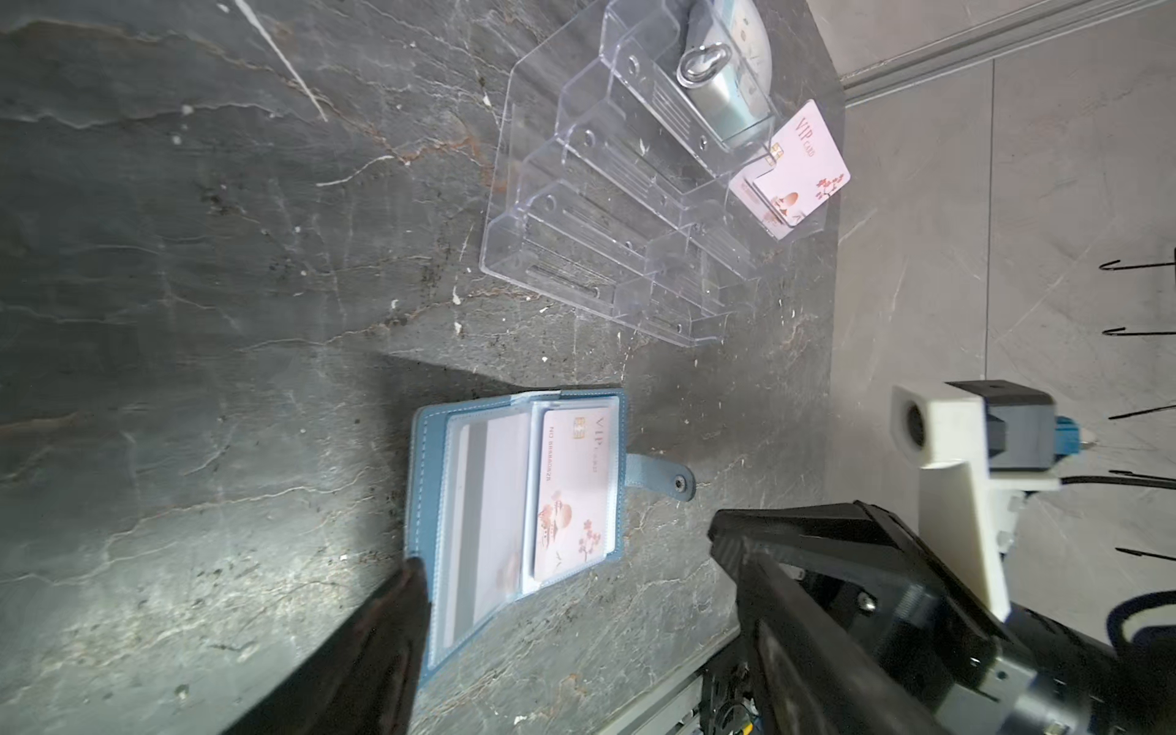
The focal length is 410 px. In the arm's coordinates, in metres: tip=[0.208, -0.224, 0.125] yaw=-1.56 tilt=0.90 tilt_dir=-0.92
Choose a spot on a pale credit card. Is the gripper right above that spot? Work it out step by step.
Pale credit card: pixel (577, 430)
Going straight down, the gripper lands at: (408, 493)
Offset right in the image ~ 0.102 m
Offset up in the image ~ 0.010 m
Image right, in the arm's axes = (cos(yaw), sin(yaw)) = (cos(-1.56), sin(-1.56)) = (0.011, -1.000)
Image up, in the arm's axes = (-sin(yaw), cos(yaw)) = (1.000, 0.011)
Move = offset right * image right + offset up * image up = 0.102 * (0.011, -1.000) + 0.010 * (1.000, 0.011) = (0.011, -0.102) m
Target = tip + move = (0.208, -0.224) + (0.011, -0.102) = (0.219, -0.326) m
Distance to move = sqrt(0.011**2 + (-0.102)**2) = 0.103 m
Lined up (within 0.02 m)? 0.103 >= 0.02, so no
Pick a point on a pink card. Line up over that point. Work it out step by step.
Pink card: pixel (806, 177)
Going straight down, the gripper lands at: (408, 493)
Offset right in the image ~ 0.212 m
Offset up in the image ~ 0.155 m
Image right, in the arm's axes = (cos(yaw), sin(yaw)) = (cos(-1.56), sin(-1.56)) = (0.011, -1.000)
Image up, in the arm's axes = (-sin(yaw), cos(yaw)) = (1.000, 0.011)
Move = offset right * image right + offset up * image up = 0.212 * (0.011, -1.000) + 0.155 * (1.000, 0.011) = (0.157, -0.210) m
Target = tip + move = (0.208, -0.224) + (0.157, -0.210) = (0.365, -0.434) m
Distance to move = sqrt(0.157**2 + (-0.210)**2) = 0.262 m
Lined up before the move (within 0.02 m)? 0.262 >= 0.02, so no
